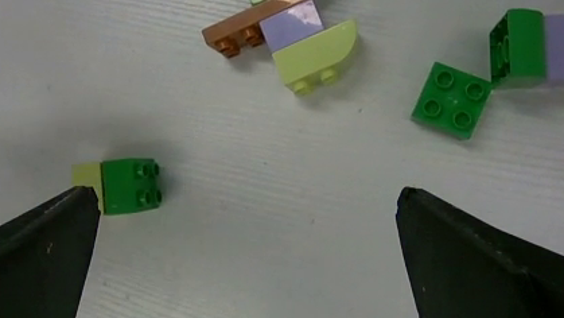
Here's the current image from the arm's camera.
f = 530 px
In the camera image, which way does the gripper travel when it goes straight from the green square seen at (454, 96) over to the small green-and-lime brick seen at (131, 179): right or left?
Left.
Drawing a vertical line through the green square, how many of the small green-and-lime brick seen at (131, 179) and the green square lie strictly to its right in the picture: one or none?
None.
